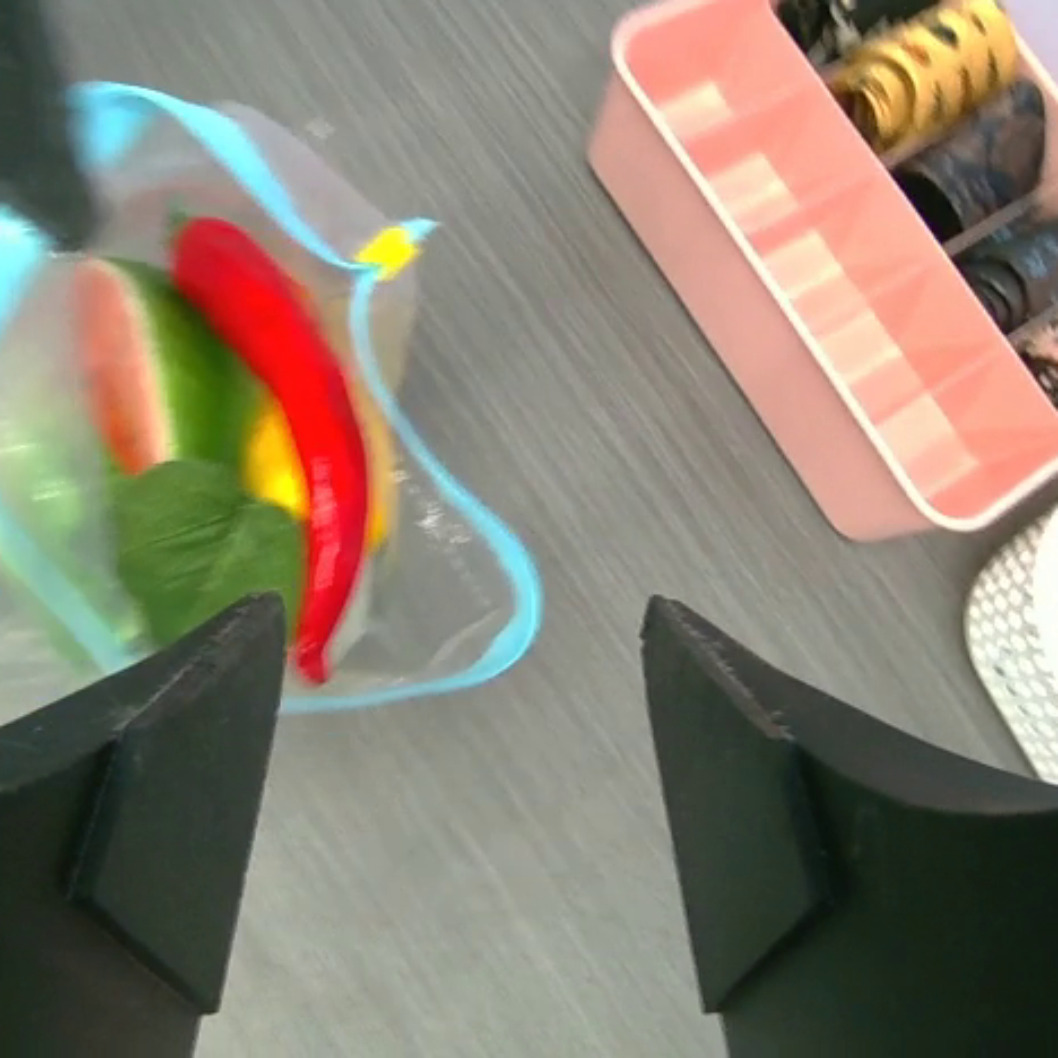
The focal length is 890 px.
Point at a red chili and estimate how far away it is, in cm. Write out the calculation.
Pixel: (224, 272)
Opposite edges: (225, 222), (347, 606)
Span in the image = √((347 - 225)² + (606 - 222)²) = 403 px
Physical span ≈ 11.2 cm
Depth = focal length × physical span / span in the image = 890 × 11.2 / 403 = 24.7 cm
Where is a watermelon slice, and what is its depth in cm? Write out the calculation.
Pixel: (172, 396)
Opposite edges: (86, 368), (233, 358)
Span in the image = √((233 - 86)² + (368 - 358)²) = 147 px
Physical span ≈ 4.2 cm
Depth = focal length × physical span / span in the image = 890 × 4.2 / 147 = 25.4 cm
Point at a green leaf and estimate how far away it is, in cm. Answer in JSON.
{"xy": [197, 548], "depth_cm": 24.9}
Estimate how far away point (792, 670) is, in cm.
46.8
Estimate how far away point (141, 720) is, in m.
0.09
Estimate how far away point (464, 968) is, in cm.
40.4
